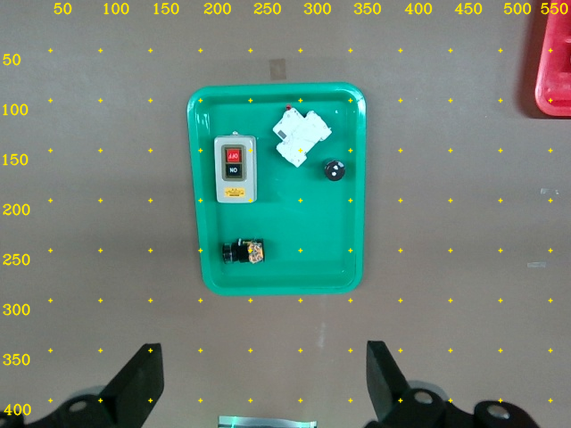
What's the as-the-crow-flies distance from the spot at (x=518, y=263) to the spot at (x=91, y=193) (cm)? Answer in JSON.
{"value_cm": 72.9}
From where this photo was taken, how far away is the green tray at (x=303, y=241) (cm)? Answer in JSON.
{"value_cm": 58.2}
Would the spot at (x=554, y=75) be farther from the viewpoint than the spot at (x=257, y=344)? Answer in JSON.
{"value": false}
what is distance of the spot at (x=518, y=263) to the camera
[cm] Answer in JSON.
{"value_cm": 58.6}
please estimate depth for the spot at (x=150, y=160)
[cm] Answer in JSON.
{"value_cm": 55.3}
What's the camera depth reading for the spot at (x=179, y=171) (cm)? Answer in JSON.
{"value_cm": 55.7}
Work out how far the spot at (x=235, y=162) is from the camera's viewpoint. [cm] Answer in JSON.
{"value_cm": 50.1}
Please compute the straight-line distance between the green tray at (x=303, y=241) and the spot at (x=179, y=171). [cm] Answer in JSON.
{"value_cm": 23.2}
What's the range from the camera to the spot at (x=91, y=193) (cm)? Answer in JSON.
{"value_cm": 56.8}
